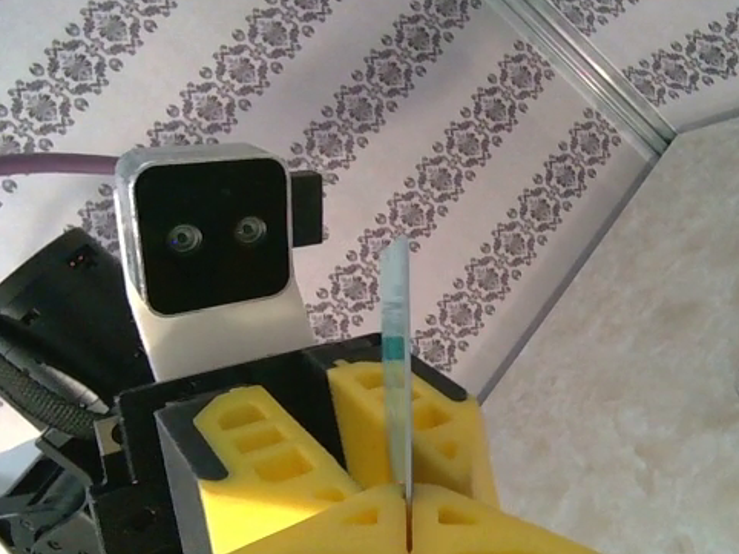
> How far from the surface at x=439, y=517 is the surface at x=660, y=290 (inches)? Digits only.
22.1
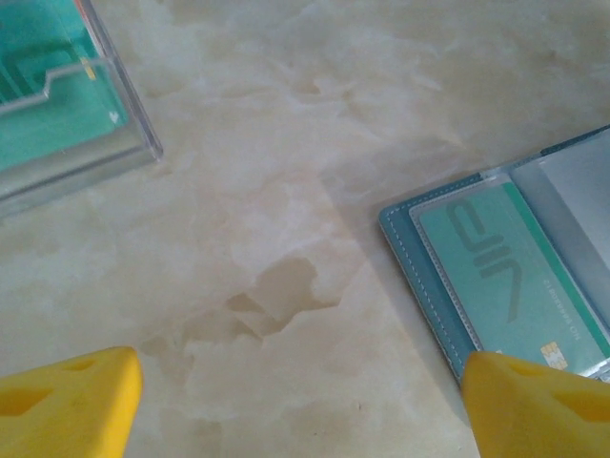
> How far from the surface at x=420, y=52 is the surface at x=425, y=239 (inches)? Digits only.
4.8
